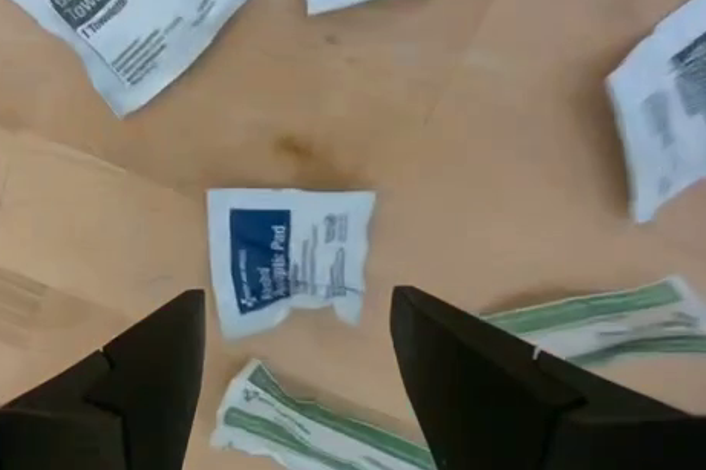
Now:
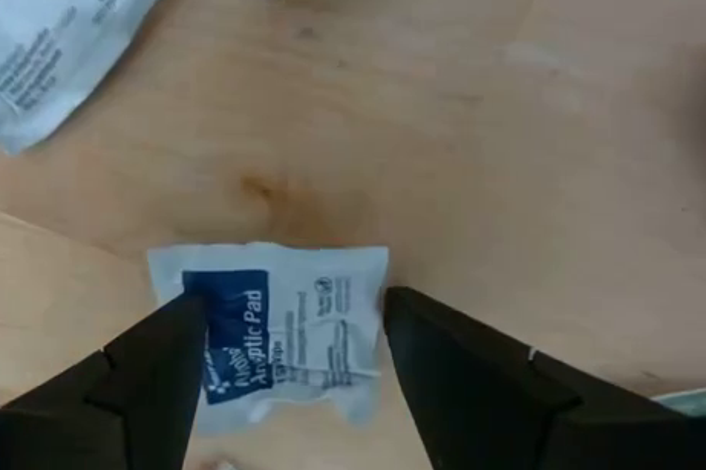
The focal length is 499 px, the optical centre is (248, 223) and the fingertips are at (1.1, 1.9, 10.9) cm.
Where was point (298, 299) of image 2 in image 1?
[312, 231]
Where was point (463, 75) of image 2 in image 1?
[433, 72]
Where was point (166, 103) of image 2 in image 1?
[231, 84]
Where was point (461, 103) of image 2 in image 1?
[431, 91]
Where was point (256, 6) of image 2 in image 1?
[298, 21]
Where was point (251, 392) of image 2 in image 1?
[275, 302]
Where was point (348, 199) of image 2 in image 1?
[352, 155]
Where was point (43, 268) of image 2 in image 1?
[128, 204]
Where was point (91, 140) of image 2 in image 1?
[175, 108]
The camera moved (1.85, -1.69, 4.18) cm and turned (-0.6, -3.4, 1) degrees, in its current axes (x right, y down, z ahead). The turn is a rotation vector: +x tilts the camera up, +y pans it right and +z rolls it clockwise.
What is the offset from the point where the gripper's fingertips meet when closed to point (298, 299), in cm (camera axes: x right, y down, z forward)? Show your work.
Same point in image 1: (312, 231)
Lens distortion: small
Without the rotation = (312, 231) rotated by (0.6, 3.4, -1) degrees = (342, 224)
Shift in y = 224 - 299 = -75 px
Pixels from centre = 224 - 223 = 1 px
Depth = (focal length × move down - pixels from centre × move ahead) / shift = (499 × (-1.69) - 1 × 4.18) / (-75) = (-843.31 - 4.18) / (-75) = -847.49 / (-75) = 11.3 cm
Right of the camera = (x - centre x) × depth / focal length = (298 - 248) × 11.3 / 499 = 1.1 cm
Down from the camera = (y - centre y) × depth / focal length = (299 - 223) × 11.3 / 499 = 1.7 cm
Offset = (right, down, depth) - fingertips = (1.1, 1.7, 11.3) - (1.1, 1.9, 10.9) = (0.0, -0.2, 0.4) cm
Would closing now pinch that exact spot? yes
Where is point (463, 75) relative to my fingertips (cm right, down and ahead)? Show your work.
Same point in image 1: (433, 72)
Lens distortion: small
Without the rotation = (433, 72) rotated by (0.6, 3.4, -1) degrees = (465, 59)
Shift in y = 59 - 75 = -16 px
Pixels from centre = 59 - 223 = -164 px
Depth = (focal length × move down - pixels from centre × move ahead) / shift = (499 × (-1.69) - (-164) × 4.18) / (-16) = (-843.31 - (-685.52)) / (-16) = -157.79 / (-16) = 9.9 cm
Right of the camera = (x - centre x) × depth / focal length = (463 - 248) × 9.9 / 499 = 4.3 cm
Down from the camera = (y - centre y) × depth / focal length = (75 - 223) × 9.9 / 499 = -2.9 cm
Offset = (right, down, depth) - fingertips = (4.3, -2.9, 9.9) - (1.1, 1.9, 10.9) = (3.2, -4.8, -1.0) cm
Would closing now pinch that exact spot? no
